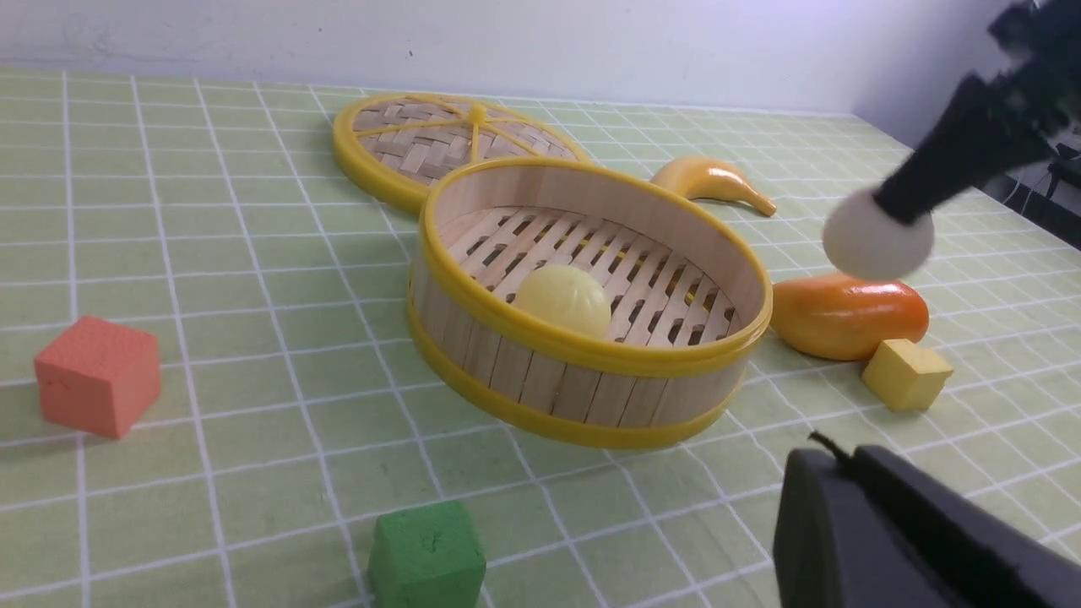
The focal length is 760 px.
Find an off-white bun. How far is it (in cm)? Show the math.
Pixel: (876, 247)
Endpoints: (861, 279), (887, 215)
Apparent size = sqrt((887 - 861)**2 + (279 - 215)**2) = 69 px
Physical size ~ 3.9 cm
Depth = focal length * physical size / apparent size = 760 * 3.9 / 69 = 43.0 cm
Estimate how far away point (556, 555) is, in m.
0.351
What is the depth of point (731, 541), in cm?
38.4
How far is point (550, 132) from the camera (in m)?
0.670
